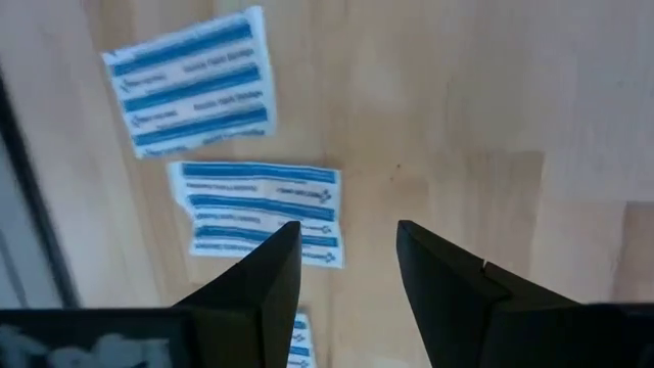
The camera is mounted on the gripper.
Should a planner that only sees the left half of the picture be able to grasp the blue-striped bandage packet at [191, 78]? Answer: Yes
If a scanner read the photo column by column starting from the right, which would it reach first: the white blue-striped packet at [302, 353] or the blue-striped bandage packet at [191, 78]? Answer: The white blue-striped packet
